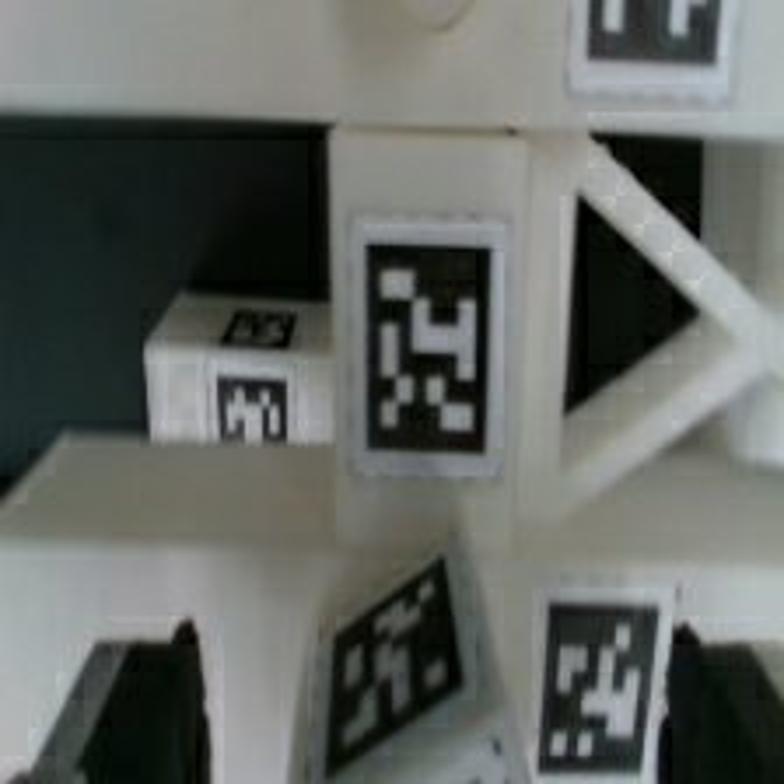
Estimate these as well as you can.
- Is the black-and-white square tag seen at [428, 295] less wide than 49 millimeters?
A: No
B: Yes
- B
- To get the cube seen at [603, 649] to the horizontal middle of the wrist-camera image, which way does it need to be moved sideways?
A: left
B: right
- A
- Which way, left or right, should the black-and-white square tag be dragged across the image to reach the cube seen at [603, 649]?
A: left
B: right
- B
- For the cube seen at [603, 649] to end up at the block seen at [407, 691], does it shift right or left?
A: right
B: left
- B
